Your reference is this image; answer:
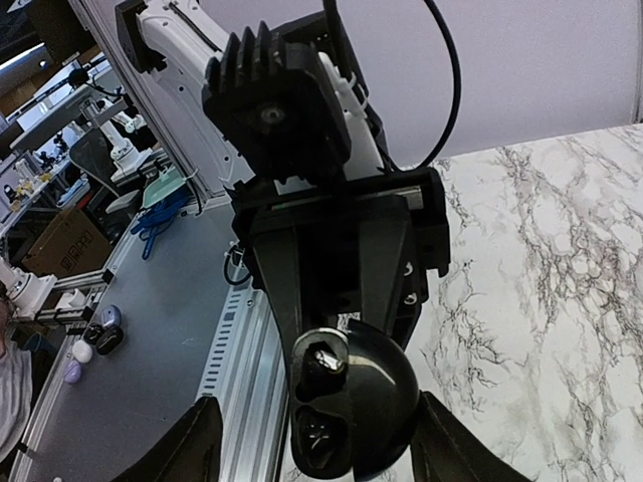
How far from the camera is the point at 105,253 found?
2.51 metres

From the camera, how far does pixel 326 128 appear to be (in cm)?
10.3

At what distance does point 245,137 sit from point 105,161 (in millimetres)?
1808

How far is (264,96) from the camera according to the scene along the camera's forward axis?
0.294 feet

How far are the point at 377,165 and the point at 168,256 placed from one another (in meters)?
0.64

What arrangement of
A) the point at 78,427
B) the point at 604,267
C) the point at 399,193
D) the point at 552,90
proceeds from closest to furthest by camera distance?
the point at 399,193 → the point at 604,267 → the point at 78,427 → the point at 552,90

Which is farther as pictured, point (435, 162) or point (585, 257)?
point (435, 162)

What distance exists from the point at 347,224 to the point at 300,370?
0.07 m

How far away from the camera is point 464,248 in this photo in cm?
43.2

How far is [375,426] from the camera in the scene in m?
0.08

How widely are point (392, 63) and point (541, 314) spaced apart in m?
0.46

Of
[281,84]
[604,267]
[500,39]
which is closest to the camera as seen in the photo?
[281,84]

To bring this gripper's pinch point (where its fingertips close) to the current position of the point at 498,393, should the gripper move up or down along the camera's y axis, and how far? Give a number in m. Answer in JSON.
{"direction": "down", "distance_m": 0.102}

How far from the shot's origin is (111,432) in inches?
16.20

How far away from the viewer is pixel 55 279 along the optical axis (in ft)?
2.61

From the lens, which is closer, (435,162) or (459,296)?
(459,296)

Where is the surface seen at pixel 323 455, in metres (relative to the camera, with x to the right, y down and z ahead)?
(0.003, 0.061, 0.084)

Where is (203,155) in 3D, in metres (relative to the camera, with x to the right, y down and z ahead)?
(-0.244, -0.186, 0.731)

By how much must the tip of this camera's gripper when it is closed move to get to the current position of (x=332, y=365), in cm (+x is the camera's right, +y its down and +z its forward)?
(0.4, -1.5, 0.2)

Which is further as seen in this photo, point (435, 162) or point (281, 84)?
point (435, 162)

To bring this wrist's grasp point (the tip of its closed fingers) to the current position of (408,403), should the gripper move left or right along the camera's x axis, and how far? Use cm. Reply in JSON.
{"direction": "right", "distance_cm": 2.3}

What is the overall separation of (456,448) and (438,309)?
345 millimetres

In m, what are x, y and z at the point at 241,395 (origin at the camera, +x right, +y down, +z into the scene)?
(-0.089, 0.196, 0.397)

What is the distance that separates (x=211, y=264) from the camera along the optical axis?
61.0 cm

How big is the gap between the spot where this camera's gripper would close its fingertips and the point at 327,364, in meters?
0.02

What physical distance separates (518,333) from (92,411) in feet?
2.09

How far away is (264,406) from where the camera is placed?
14.78 inches
